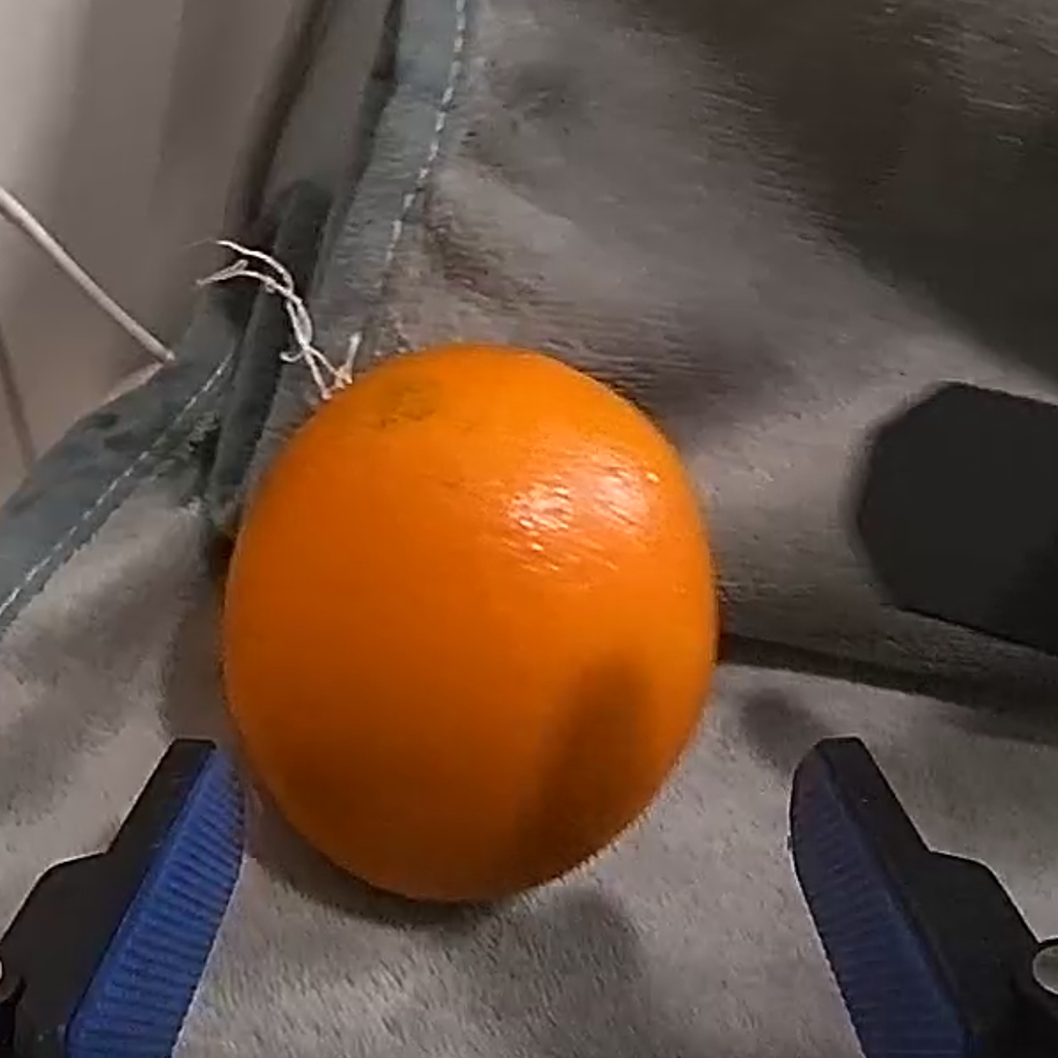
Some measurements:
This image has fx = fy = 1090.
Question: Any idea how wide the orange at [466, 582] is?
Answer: Just about 6.0 cm.

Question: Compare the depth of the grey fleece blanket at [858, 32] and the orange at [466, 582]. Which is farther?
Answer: The grey fleece blanket sits farther back.

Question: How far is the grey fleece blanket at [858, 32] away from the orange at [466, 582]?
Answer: Best guess: 11.2 cm.

